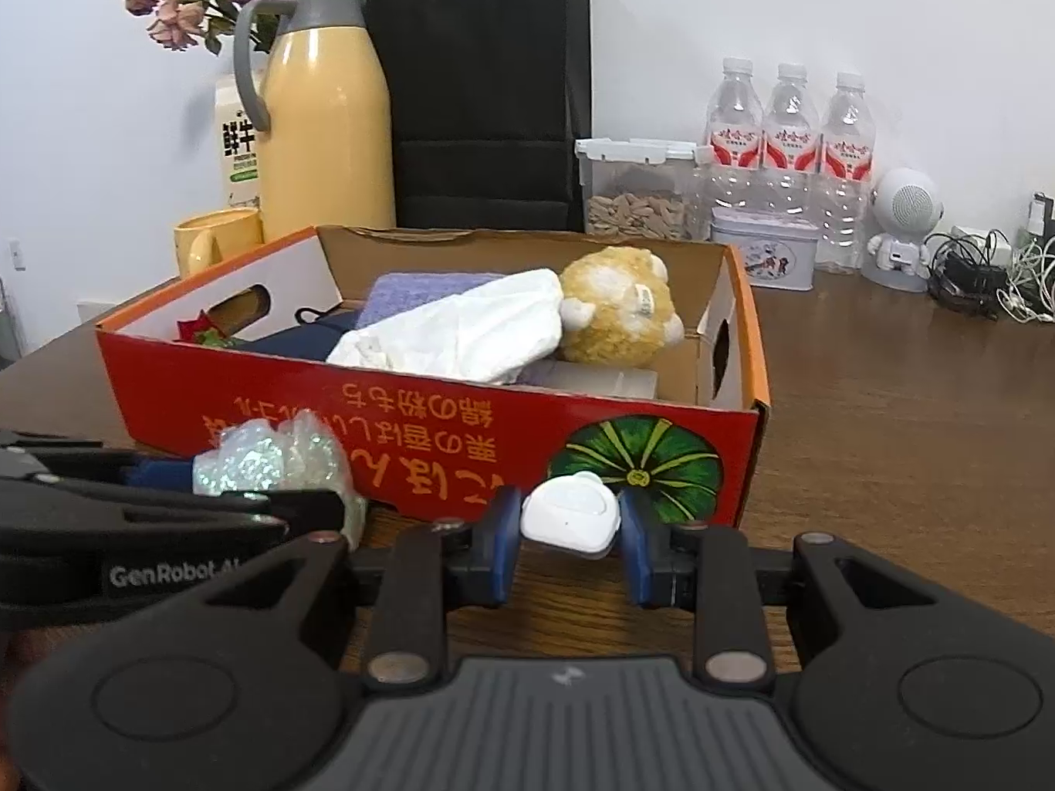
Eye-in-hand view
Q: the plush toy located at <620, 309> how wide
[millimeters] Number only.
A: 49
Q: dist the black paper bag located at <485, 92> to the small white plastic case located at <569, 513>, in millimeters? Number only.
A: 513
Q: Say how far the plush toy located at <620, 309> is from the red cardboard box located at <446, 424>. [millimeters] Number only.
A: 85
